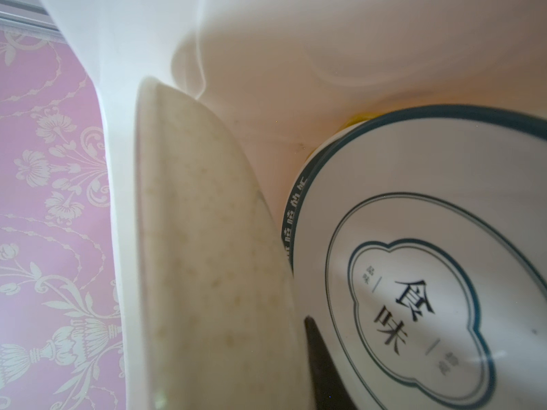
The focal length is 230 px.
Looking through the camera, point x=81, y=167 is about 15.5 inches away.
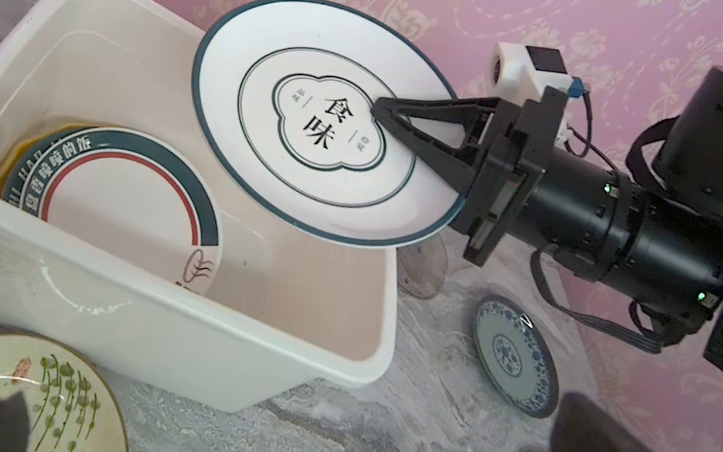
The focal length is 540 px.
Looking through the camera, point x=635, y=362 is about 37.7 inches away.
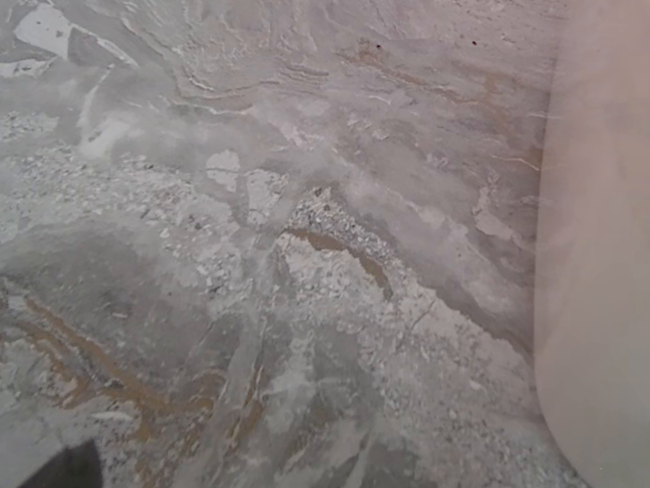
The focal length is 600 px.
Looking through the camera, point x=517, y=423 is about 6.2 inches away.
